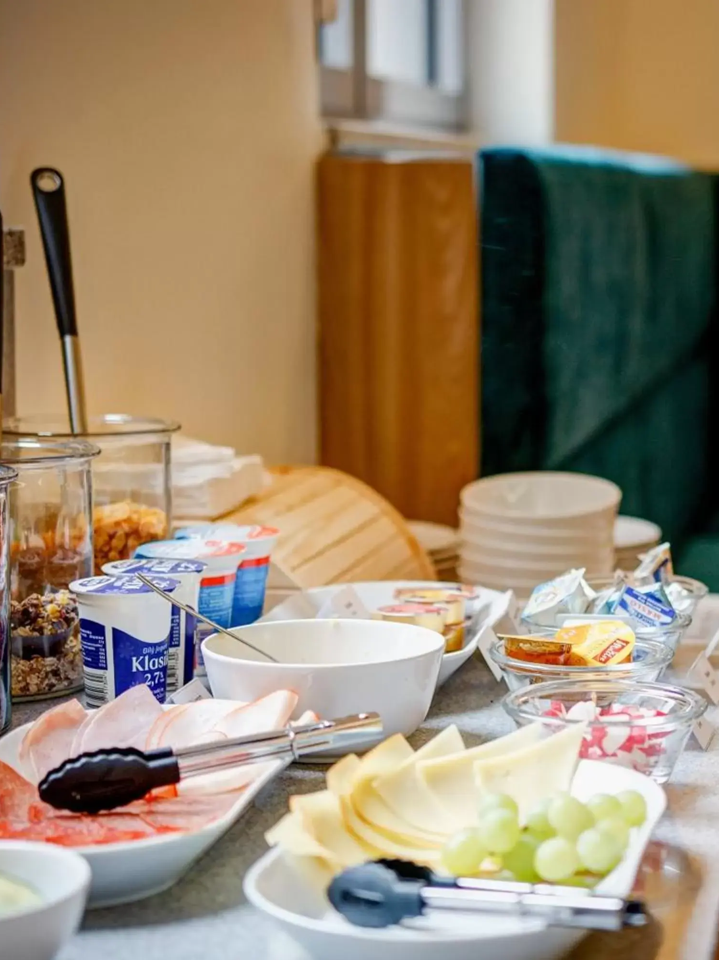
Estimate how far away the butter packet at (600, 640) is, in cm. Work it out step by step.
Edges: (554, 638), (634, 634)
Real size ≈ 6.1 cm
Apparent size = √((634 - 554)² + (638 - 634)²) = 80 px
Focal length ≈ 1520 px
Depth = focal length · real size / apparent size = 1520 · 6.1 / 80 = 115.9 cm
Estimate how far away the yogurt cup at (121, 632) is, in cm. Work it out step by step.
Edges: (103, 574), (103, 704)
Real size ≈ 9.3 cm
Apparent size = 704 - 574 = 130 px
Depth = focal length · real size / apparent size = 1520 · 9.3 / 130 = 108.7 cm
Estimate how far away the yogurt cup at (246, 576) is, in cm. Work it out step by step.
Edges: (174, 536), (277, 536)
Real size ≈ 8.6 cm
Apparent size = 277 - 174 = 103 px
Depth = focal length · real size / apparent size = 1520 · 8.6 / 103 = 126.9 cm
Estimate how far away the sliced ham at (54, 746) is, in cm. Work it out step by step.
Edges: (22, 770), (89, 712)
Real size ≈ 5.6 cm
Apparent size = √((89 - 22)² + (770 - 712)²) = 89 px
Depth = focal length · real size / apparent size = 1520 · 5.6 / 89 = 95.6 cm
